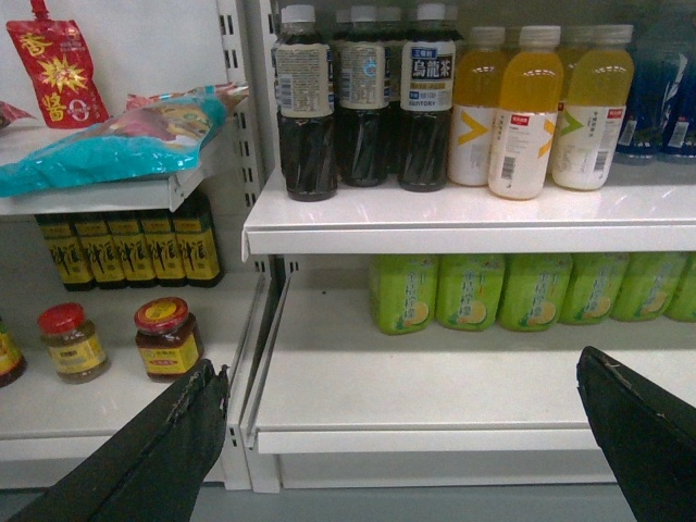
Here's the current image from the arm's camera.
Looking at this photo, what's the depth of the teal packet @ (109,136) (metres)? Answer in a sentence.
The range from the camera to the teal packet @ (109,136) is 0.451 m.
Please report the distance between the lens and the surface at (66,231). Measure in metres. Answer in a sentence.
From where the picture was taken, the surface at (66,231) is about 0.797 m away.
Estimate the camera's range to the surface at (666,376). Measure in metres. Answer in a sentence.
In camera coordinates, the surface at (666,376) has a depth of 0.641 m.
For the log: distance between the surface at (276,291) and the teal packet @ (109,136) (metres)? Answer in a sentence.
The surface at (276,291) and the teal packet @ (109,136) are 0.504 m apart.
